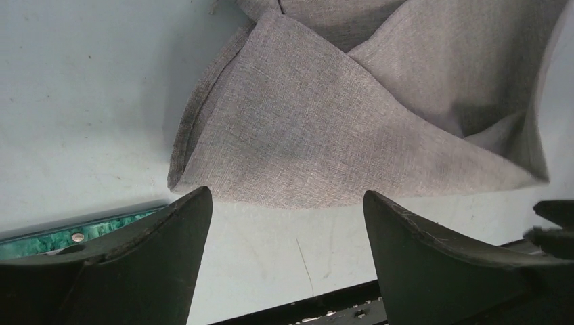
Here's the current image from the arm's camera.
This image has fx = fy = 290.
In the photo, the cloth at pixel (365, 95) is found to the right of the gripper.
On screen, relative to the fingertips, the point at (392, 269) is lower.
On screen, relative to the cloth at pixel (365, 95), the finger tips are lower.
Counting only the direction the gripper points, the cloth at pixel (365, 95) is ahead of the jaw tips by 7 centimetres.
